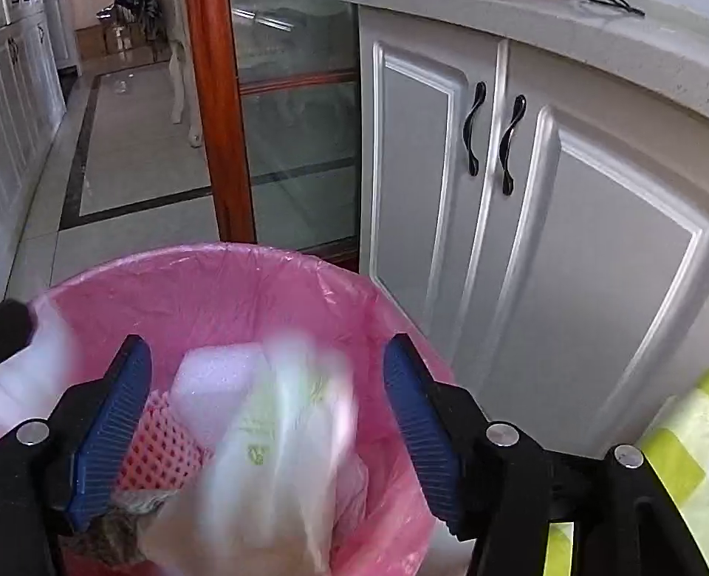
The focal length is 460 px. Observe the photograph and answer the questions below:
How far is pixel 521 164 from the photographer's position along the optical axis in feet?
1.683

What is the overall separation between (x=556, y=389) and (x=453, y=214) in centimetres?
29.9

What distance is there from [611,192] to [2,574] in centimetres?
49.8

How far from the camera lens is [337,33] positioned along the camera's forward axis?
90.8 centimetres

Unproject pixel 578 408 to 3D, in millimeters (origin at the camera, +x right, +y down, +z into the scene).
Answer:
(292, 158, 524)

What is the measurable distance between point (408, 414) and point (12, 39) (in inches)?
92.36

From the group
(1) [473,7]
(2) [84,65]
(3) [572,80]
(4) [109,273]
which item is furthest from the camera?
(2) [84,65]

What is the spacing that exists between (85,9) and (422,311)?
4934 mm

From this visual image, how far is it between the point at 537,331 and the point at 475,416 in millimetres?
527

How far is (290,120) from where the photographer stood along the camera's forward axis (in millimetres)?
984

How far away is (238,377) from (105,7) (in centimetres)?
517.2

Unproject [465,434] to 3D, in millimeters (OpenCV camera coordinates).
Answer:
(24, 30, 89)

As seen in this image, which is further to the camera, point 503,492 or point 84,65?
point 84,65

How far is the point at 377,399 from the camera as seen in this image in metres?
0.258

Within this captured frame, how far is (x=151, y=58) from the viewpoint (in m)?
3.757

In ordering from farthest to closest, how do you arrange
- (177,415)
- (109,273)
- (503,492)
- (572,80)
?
(572,80) → (177,415) → (109,273) → (503,492)

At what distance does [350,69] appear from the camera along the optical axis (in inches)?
38.42

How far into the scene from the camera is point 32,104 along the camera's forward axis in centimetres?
177.2

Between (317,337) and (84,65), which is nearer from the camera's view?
(317,337)

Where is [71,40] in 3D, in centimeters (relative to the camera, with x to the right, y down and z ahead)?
(-270.4, -240.4, 334.4)

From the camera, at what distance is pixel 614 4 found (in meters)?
0.677

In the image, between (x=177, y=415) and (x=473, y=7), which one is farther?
(x=473, y=7)

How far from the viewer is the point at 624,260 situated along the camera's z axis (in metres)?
0.413
